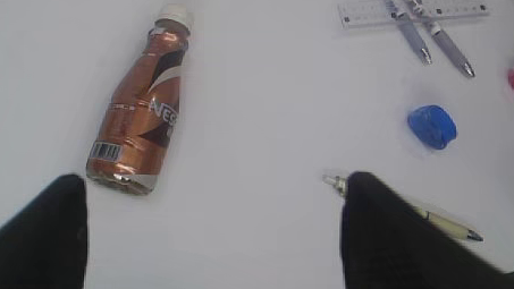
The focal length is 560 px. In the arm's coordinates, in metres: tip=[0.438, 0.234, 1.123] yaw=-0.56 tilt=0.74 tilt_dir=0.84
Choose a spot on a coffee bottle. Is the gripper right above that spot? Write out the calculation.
Coffee bottle: at (144, 116)
Going straight down, the gripper lands at: (141, 259)
Gap right in the image: about -0.005 m
Gap up in the image: about 0.106 m
Image right, in the arm's axes = (cos(yaw), sin(yaw)) = (cos(-0.56), sin(-0.56)) = (0.847, -0.531)
Image up, in the arm's axes = (-sin(yaw), cos(yaw)) = (0.531, 0.847)
Move = gap right * image right + gap up * image up = -0.005 * (0.847, -0.531) + 0.106 * (0.531, 0.847) = (0.052, 0.092) m
Goal = tip + move = (0.438, 0.234) + (0.052, 0.092) = (0.490, 0.326) m
Length of the move = sqrt(0.052^2 + 0.092^2) = 0.106 m
Lined up (within 0.02 m)? 0.106 >= 0.02, so no
